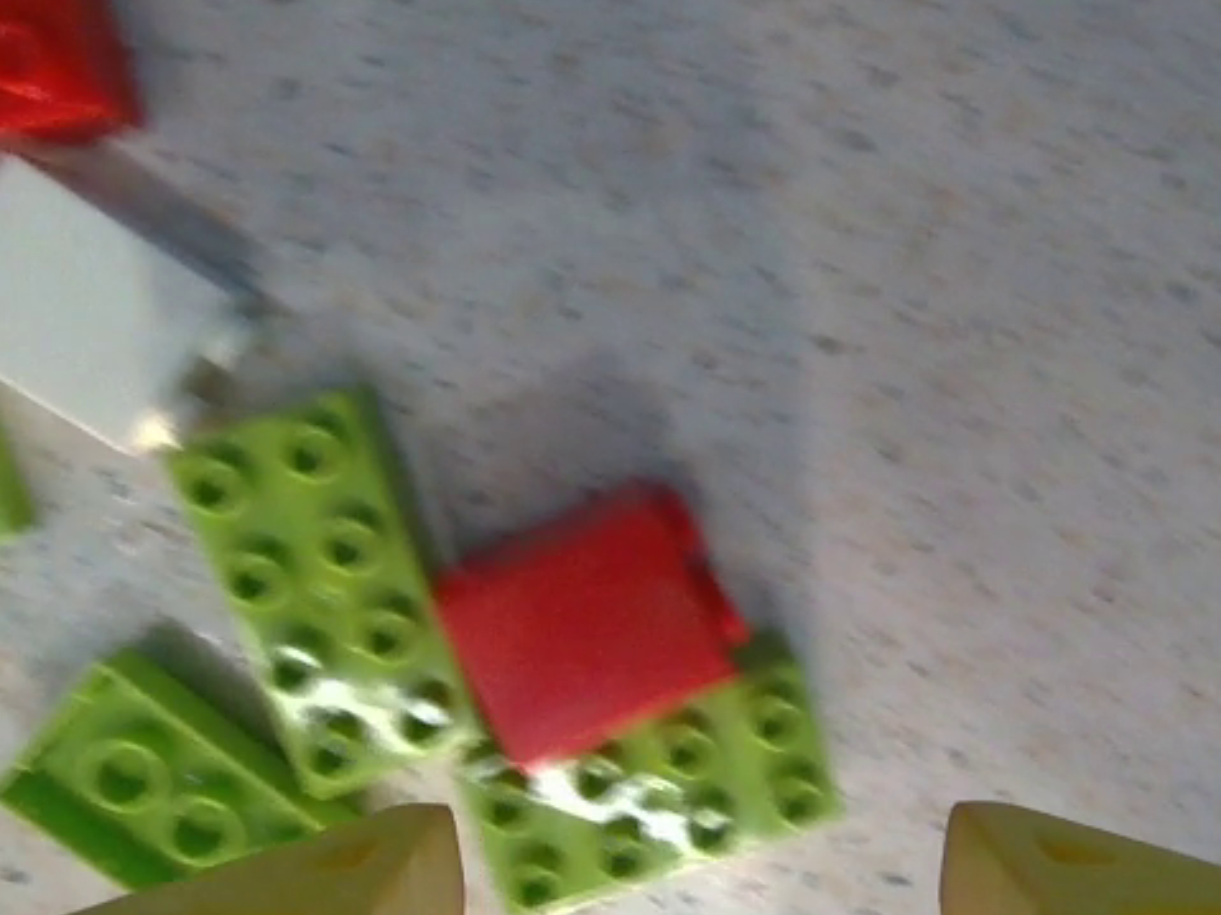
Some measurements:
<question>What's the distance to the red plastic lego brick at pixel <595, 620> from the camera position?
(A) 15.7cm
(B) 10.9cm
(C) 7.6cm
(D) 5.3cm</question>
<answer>A</answer>
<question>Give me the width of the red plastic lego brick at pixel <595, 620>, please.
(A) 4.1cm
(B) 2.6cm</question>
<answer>A</answer>
